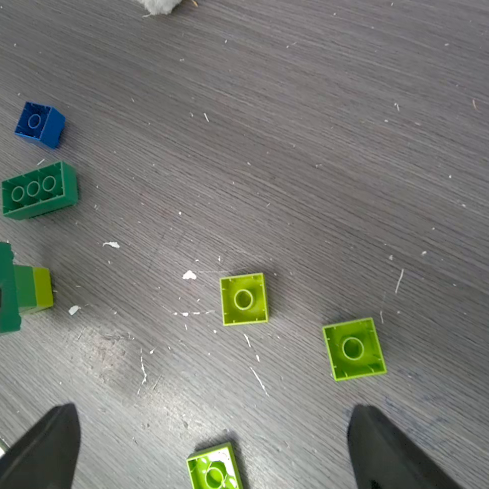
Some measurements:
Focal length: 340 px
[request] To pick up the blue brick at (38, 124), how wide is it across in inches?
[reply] About 1.6 inches.
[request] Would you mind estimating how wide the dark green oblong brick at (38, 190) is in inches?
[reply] About 1.5 inches.
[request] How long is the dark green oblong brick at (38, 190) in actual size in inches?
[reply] About 2.8 inches.
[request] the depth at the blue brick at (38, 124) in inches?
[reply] About 12.2 inches.
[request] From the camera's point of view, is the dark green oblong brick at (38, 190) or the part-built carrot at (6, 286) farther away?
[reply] The dark green oblong brick.
